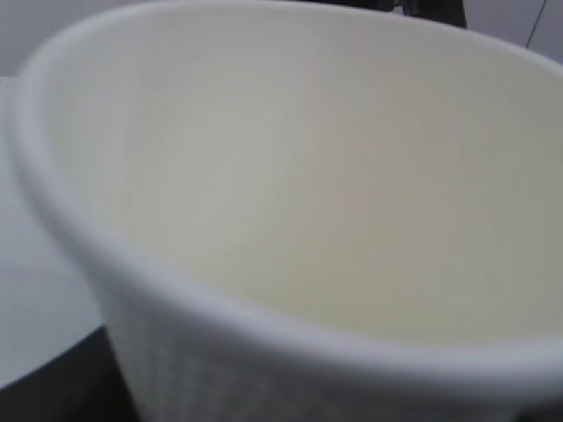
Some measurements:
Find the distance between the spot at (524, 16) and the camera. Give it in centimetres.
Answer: Roughly 150.8 cm.
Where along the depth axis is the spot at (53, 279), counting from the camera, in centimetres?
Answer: Roughly 25.1 cm.
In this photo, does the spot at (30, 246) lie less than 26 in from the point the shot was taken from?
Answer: Yep.
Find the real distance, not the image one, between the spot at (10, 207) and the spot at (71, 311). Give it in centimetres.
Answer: Roughly 10.8 cm.
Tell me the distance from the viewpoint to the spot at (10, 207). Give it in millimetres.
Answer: Roughly 295 mm.
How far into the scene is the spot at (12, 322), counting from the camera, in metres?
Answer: Roughly 0.223 m.
